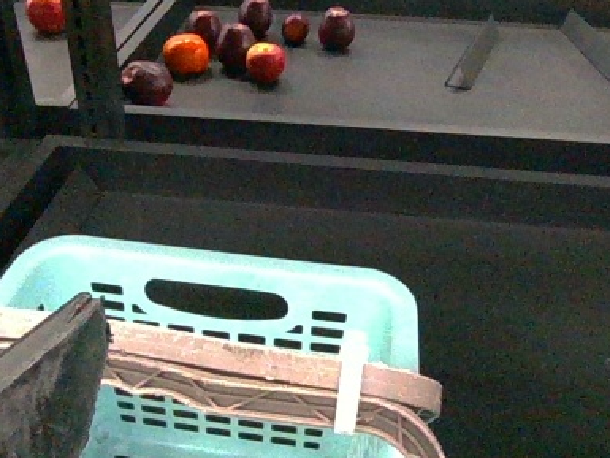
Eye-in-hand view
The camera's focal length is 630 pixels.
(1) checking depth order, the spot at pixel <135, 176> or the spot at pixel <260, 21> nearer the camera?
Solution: spot at pixel <135, 176>
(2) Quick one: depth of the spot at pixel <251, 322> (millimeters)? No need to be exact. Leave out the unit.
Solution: 463
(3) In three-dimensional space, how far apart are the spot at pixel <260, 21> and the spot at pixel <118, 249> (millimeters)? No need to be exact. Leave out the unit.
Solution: 960
